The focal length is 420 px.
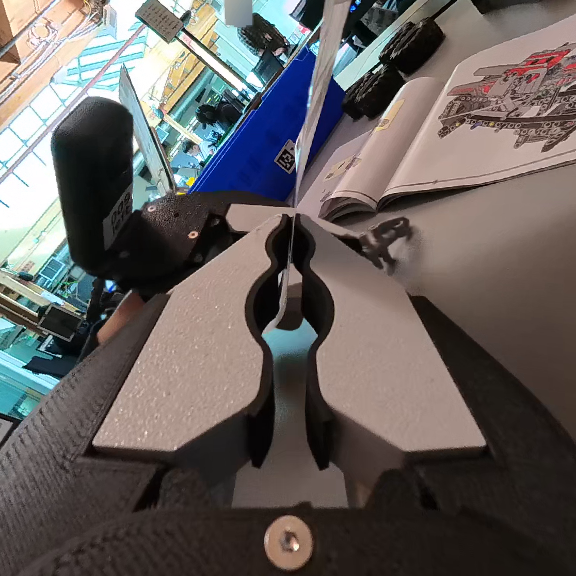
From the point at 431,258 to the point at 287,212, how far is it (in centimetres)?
9.1

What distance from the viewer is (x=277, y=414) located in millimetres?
252

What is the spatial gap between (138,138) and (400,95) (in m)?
1.399

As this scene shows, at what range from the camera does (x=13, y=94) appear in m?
4.717

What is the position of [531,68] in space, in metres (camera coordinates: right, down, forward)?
(0.143, -0.130, 0.232)

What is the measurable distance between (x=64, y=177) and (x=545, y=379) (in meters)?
0.221

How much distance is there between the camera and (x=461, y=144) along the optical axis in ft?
0.795

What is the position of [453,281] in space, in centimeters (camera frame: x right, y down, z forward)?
(7.6, -0.4, 19.0)

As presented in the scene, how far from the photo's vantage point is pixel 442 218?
8.85 inches

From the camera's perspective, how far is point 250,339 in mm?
84

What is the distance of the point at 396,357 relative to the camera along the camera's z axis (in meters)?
0.081

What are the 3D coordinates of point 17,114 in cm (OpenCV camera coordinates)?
(-316.5, -207.1, 473.6)

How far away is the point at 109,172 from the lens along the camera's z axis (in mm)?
213

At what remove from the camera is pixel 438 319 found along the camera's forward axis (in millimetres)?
89

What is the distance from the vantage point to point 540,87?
0.709 feet
